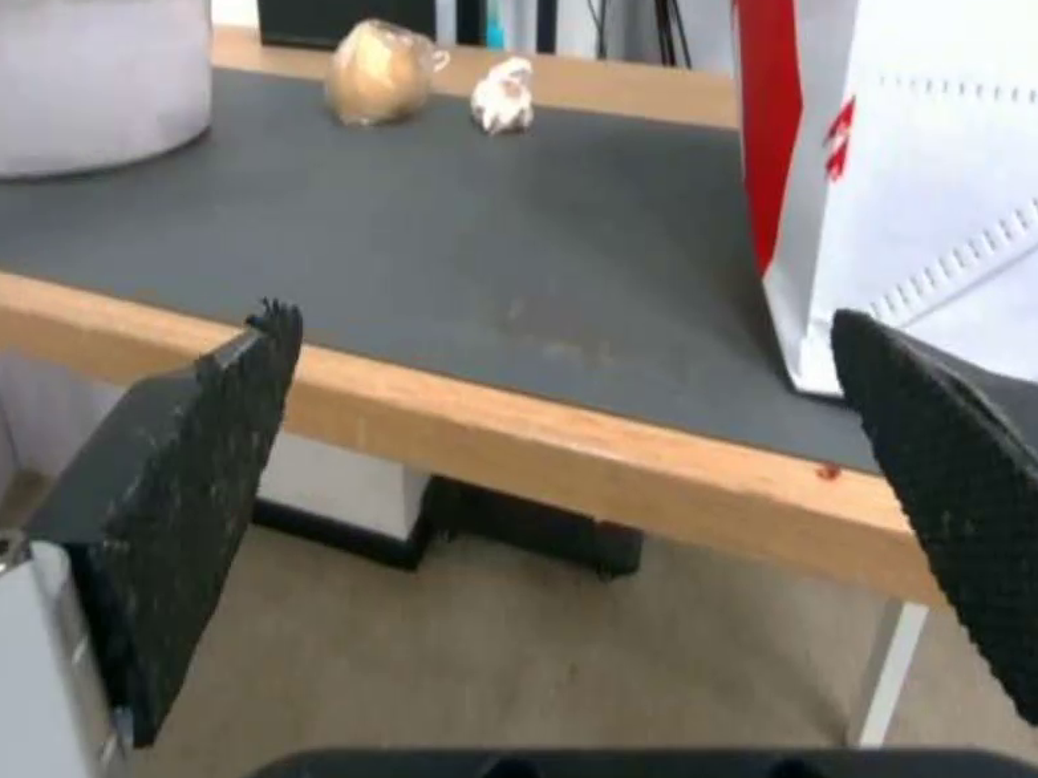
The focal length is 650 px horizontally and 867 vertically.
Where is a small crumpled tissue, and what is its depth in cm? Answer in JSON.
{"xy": [502, 100], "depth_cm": 55.3}
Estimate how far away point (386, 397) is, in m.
0.276
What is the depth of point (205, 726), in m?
1.023
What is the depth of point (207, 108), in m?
0.525
